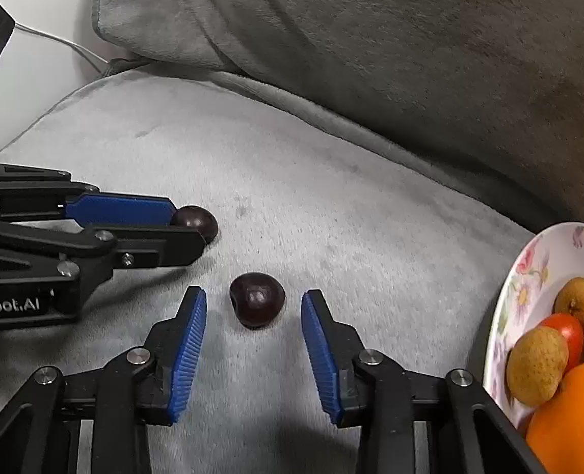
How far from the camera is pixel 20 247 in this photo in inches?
2.87

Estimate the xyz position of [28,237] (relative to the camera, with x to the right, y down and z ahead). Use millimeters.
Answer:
(-84, 2, 75)

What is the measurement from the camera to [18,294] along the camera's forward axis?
6.0 cm

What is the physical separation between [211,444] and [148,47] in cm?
33.6

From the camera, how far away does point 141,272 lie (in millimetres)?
150

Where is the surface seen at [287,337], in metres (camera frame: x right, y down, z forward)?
(-0.001, 0.043, 0.130)

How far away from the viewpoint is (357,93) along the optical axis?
0.187 m

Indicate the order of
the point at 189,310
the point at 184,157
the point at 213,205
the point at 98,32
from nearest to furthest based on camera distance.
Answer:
the point at 189,310, the point at 213,205, the point at 184,157, the point at 98,32

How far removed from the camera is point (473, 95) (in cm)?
13.1

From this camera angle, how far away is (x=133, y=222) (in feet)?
0.474

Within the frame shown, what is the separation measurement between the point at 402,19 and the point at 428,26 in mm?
15

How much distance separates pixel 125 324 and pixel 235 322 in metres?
0.055

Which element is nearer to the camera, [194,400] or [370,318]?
[194,400]

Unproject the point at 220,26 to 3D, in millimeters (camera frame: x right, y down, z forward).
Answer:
(-55, -176, 214)

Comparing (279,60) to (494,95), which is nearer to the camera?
(494,95)

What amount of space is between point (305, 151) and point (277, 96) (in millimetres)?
67

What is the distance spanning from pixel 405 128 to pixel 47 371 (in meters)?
0.215

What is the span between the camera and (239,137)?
0.694 feet

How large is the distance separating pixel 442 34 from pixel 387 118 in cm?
7.4

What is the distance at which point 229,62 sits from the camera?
0.802 feet

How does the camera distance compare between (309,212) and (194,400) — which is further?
(309,212)

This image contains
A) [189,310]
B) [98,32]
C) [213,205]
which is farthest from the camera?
[98,32]

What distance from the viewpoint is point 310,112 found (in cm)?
22.2
